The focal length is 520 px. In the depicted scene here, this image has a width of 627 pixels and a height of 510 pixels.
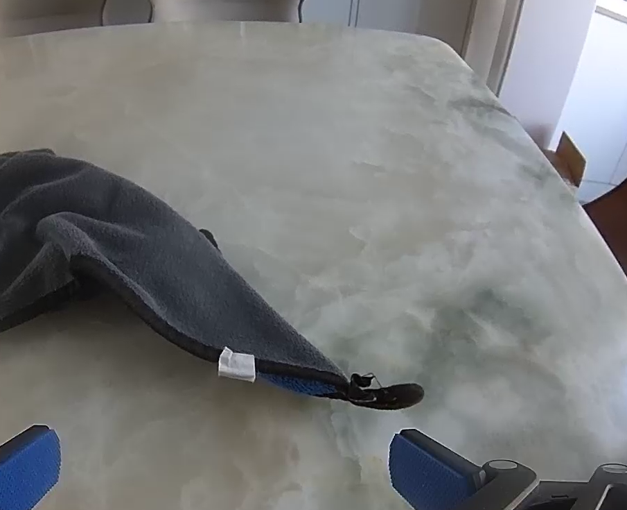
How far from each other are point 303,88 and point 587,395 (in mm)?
432

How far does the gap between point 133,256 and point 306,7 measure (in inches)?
53.12

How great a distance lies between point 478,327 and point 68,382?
26.6 cm

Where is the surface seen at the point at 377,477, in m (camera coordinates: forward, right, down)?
(0.253, 0.037, 0.115)

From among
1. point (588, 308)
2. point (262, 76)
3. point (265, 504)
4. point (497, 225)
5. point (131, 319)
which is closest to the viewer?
point (265, 504)

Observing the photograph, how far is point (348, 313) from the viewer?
0.334 meters

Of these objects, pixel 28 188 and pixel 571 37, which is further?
pixel 571 37

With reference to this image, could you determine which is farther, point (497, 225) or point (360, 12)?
point (360, 12)

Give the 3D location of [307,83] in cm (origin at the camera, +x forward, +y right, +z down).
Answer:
(58.6, -0.3, -20.1)

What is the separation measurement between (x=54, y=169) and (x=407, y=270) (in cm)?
26.5

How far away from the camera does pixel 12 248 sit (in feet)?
0.976

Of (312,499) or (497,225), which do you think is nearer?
(312,499)

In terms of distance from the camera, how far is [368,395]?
0.850 ft

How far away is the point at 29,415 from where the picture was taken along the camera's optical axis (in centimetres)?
24.8

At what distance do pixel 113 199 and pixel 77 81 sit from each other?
323 millimetres

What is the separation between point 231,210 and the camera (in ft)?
1.299

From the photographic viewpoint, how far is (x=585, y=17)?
1.242 meters

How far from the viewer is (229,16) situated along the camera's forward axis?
120.7cm

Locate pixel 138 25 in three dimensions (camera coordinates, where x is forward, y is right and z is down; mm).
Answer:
(709, -252, -360)

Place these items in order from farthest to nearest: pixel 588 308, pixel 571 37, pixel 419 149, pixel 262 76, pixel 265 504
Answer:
1. pixel 571 37
2. pixel 262 76
3. pixel 419 149
4. pixel 588 308
5. pixel 265 504

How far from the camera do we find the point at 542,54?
1.329 meters

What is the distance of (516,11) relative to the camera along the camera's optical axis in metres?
1.251

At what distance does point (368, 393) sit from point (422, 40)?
0.676 metres
